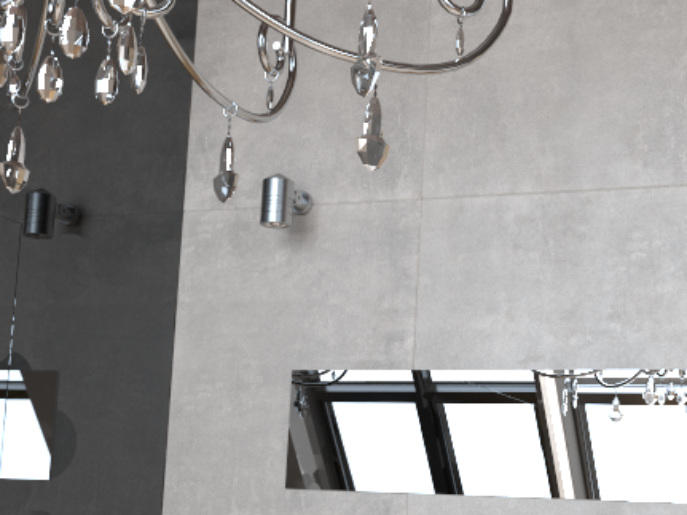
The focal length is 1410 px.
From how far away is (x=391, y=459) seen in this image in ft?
14.1

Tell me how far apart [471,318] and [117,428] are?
1.15 meters

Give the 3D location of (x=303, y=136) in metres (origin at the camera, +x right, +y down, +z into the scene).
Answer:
(-0.13, -0.39, 4.67)

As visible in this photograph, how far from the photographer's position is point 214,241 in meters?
4.73

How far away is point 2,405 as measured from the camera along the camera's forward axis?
154 inches

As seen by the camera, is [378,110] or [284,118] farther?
[284,118]

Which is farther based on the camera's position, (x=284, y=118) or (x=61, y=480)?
(x=284, y=118)

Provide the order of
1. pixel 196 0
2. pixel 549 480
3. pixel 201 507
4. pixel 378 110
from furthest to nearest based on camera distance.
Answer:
pixel 196 0 → pixel 201 507 → pixel 549 480 → pixel 378 110

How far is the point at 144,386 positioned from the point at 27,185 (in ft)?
2.72

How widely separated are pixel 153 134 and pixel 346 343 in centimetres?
94

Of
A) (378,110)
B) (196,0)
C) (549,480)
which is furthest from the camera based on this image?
(196,0)

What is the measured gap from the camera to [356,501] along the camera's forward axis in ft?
14.2

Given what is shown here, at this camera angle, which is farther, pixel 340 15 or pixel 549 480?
pixel 340 15

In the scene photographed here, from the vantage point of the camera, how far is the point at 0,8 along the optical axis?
2266 millimetres

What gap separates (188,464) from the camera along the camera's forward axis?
461cm

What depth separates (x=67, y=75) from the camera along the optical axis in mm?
4257

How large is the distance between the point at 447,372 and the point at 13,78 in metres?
1.87

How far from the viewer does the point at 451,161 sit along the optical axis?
14.5 ft

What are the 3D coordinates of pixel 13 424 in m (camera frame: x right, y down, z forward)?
(-0.92, 0.47, 3.95)

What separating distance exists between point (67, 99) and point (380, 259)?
3.49 ft

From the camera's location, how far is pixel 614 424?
4.03m

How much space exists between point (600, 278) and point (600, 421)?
0.43 metres

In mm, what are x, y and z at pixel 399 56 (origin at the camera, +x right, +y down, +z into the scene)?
(180, -641, 4581)
